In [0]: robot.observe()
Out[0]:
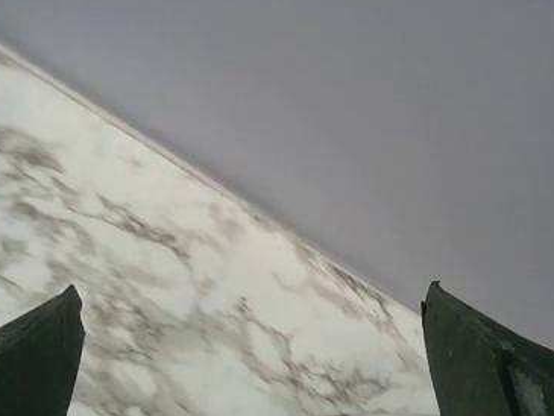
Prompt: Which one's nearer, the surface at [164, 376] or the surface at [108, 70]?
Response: the surface at [164, 376]

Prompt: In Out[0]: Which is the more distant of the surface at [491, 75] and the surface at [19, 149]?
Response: the surface at [19, 149]

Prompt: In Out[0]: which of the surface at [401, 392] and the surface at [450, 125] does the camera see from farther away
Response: the surface at [401, 392]

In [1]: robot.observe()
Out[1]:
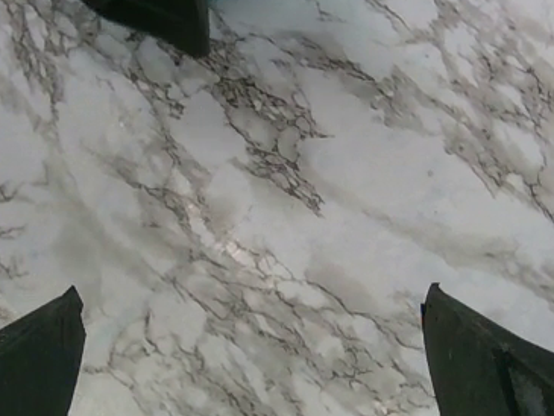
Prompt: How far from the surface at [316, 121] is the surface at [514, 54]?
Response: around 6.1 in

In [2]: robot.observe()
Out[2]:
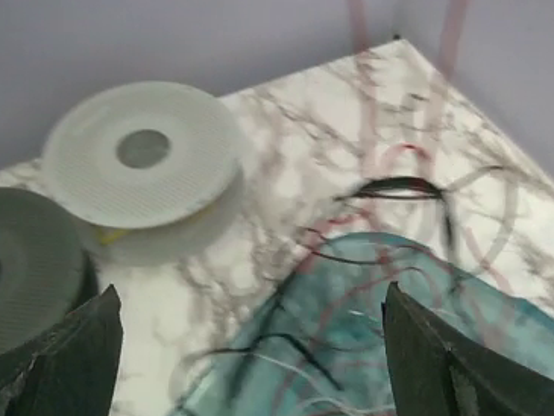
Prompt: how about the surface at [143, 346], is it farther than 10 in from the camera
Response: yep

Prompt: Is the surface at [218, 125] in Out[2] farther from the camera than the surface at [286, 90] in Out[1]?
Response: yep

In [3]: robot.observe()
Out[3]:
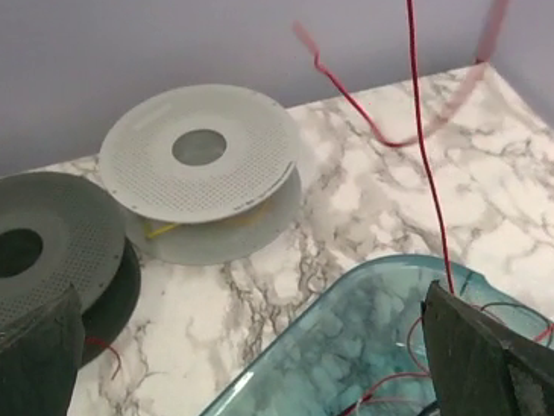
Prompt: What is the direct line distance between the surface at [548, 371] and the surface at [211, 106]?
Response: around 22.6 in

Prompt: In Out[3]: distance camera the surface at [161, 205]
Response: around 21.5 in

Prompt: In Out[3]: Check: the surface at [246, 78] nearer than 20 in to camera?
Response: nope

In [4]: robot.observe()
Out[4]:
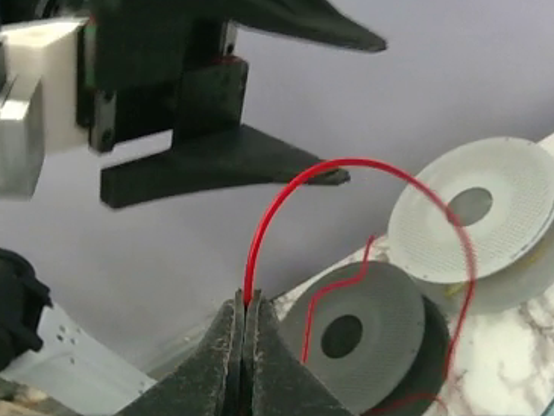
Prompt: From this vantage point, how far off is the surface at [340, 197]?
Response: around 32.3 in

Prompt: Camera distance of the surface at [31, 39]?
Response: around 9.8 in

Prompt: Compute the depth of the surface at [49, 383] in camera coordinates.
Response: around 20.6 in

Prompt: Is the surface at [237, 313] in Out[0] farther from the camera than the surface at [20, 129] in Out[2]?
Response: nope

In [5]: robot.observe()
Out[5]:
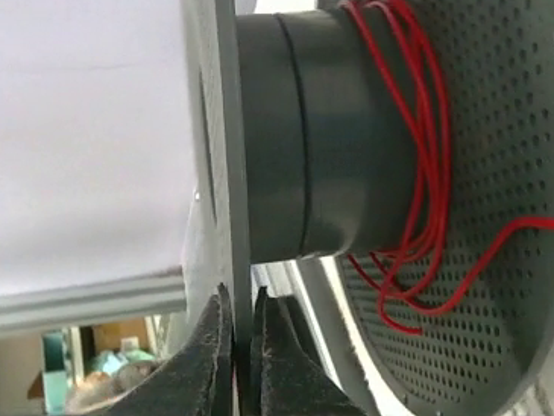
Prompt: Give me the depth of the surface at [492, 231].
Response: around 5.9 in

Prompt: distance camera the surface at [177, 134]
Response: around 19.8 in

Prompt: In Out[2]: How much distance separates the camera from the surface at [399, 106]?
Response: around 29.0 in

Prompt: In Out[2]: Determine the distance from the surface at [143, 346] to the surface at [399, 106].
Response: around 16.5 in

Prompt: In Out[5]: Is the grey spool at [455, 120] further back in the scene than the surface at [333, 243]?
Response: nope

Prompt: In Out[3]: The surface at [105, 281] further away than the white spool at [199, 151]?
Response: nope

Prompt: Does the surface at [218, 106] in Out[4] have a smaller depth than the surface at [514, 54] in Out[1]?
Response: yep

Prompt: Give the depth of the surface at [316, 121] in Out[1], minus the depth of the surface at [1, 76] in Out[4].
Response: 7.4 in

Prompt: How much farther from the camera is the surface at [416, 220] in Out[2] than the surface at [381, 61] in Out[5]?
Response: 17.9 in

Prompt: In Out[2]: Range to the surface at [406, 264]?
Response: around 23.2 in

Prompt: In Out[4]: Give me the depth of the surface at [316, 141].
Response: around 29.9 in

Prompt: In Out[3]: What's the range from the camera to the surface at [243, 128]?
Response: around 24.1 in

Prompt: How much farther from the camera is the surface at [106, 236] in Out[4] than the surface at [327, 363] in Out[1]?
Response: 17.1 in

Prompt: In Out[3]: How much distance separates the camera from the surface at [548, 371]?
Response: around 3.6 in

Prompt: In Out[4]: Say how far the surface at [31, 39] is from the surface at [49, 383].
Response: around 14.5 in

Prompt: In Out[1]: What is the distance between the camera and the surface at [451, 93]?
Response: around 17.0 in

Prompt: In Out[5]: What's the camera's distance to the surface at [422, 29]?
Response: around 6.7 in

